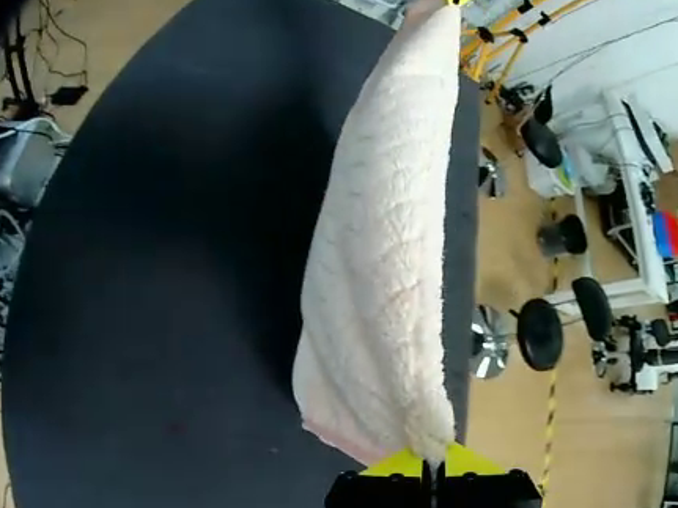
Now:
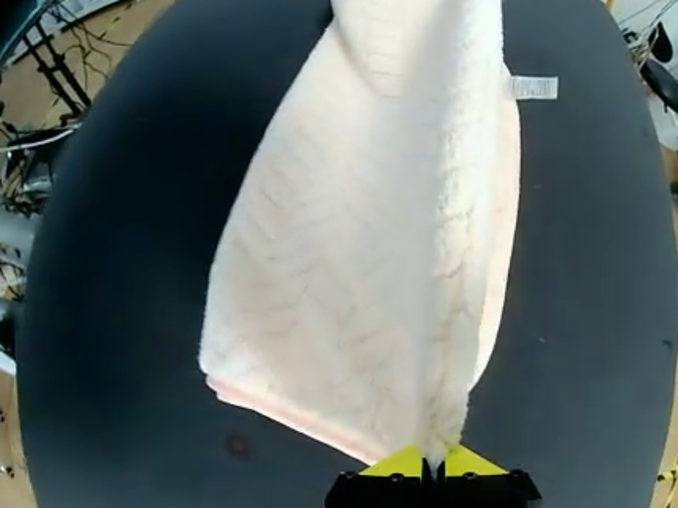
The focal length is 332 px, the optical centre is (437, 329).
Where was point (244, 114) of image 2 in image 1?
[176, 219]
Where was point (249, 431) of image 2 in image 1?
[184, 429]
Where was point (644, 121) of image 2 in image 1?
[468, 208]
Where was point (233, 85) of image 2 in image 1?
[169, 190]
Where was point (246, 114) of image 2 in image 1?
[177, 219]
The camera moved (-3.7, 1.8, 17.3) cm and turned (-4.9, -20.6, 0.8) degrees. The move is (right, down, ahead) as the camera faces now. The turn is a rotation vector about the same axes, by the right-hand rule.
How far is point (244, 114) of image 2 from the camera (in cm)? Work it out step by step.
In image 1: (176, 219)
Lens distortion: too large to triangulate
Depth by eye ≈ 18.9 cm
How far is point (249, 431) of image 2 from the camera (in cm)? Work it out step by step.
In image 1: (184, 429)
Lens distortion: too large to triangulate
Depth by eye ≈ 18.2 cm
